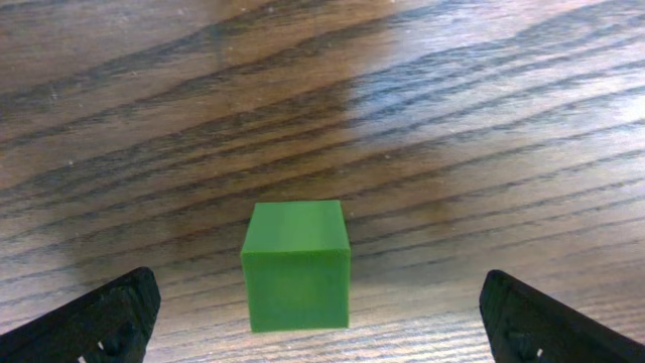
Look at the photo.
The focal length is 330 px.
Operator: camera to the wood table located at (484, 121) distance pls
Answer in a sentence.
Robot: From the lens, the wood table is about 9.5 cm away.
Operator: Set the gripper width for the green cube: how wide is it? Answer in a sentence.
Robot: Edge to edge, the green cube spans 2.6 cm.
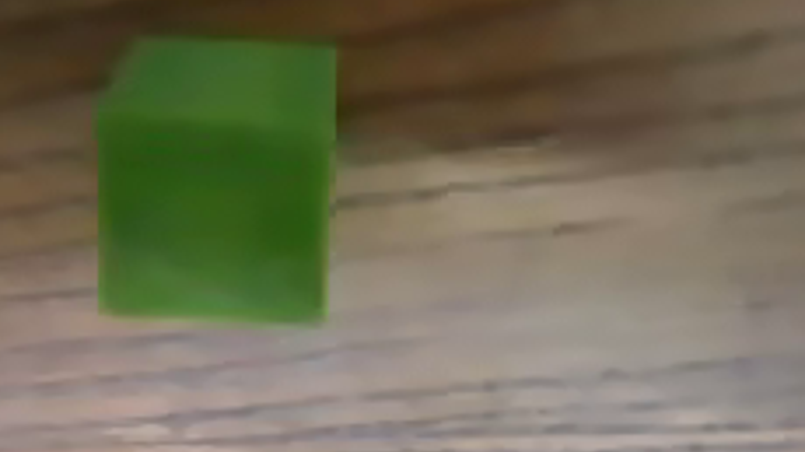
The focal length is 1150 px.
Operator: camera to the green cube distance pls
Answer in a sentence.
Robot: From the lens, the green cube is about 12.5 cm away.
